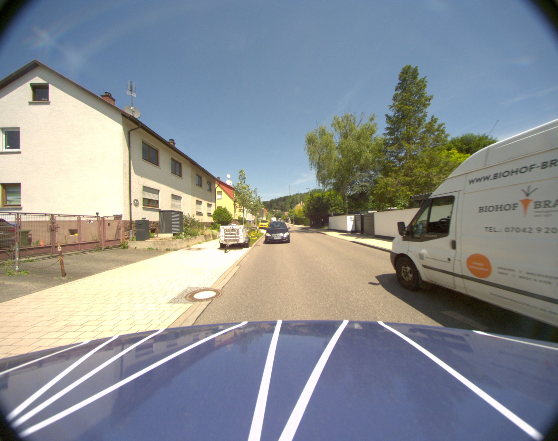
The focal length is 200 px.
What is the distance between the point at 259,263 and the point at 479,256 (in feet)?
21.3

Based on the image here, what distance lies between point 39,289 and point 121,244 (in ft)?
19.7

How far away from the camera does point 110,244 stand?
32.2 ft

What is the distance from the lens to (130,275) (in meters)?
6.21

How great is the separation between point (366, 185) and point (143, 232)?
92.8 feet

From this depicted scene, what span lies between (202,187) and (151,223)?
9744mm

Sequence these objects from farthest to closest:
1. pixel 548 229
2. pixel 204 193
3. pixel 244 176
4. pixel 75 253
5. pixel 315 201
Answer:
pixel 315 201 → pixel 204 193 → pixel 244 176 → pixel 75 253 → pixel 548 229

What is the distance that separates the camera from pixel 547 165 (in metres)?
2.03

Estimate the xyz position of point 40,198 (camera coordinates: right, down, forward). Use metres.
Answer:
(-12.74, -1.27, 10.43)

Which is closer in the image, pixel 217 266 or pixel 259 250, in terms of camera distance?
pixel 217 266

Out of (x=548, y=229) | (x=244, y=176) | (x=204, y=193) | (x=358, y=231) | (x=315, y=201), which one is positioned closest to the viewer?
(x=548, y=229)

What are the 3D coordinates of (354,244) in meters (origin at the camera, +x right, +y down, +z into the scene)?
(4.70, 1.40, 12.47)

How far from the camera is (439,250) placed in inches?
130

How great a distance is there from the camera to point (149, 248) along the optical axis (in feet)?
34.6

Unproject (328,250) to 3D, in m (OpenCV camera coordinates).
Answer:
(2.59, 1.49, 10.54)

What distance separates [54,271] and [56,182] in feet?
23.9

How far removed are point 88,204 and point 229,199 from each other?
26533mm

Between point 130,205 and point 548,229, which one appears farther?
point 130,205

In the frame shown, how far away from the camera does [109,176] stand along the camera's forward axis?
10.4 metres

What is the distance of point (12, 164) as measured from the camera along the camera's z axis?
34.0 ft

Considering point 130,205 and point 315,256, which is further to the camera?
point 130,205

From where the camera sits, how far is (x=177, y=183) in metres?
16.2

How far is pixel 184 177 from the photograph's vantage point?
57.3 ft
